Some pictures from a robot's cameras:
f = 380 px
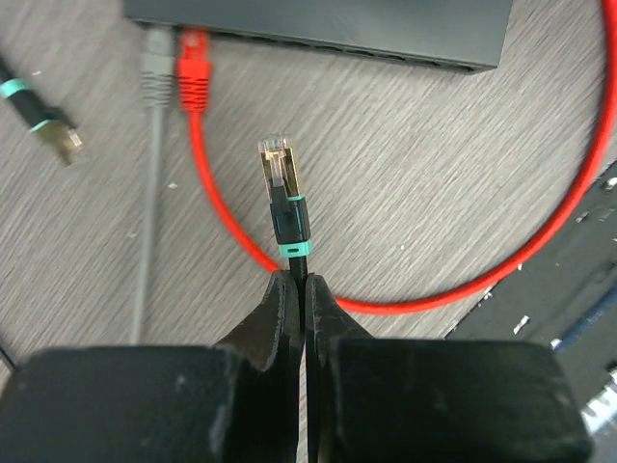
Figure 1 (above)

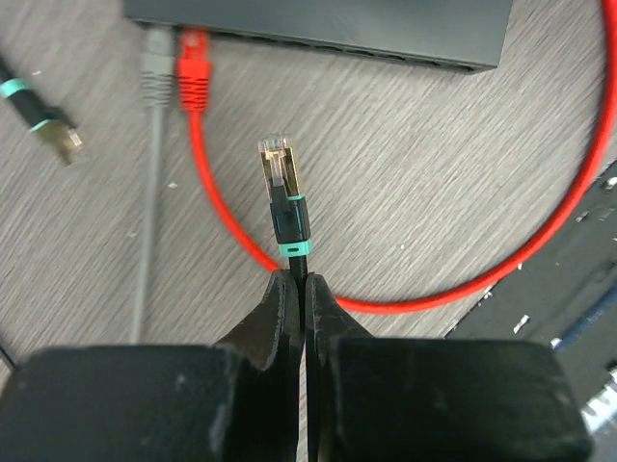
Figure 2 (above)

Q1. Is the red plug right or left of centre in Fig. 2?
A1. left

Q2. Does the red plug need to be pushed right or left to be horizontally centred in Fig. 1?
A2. right

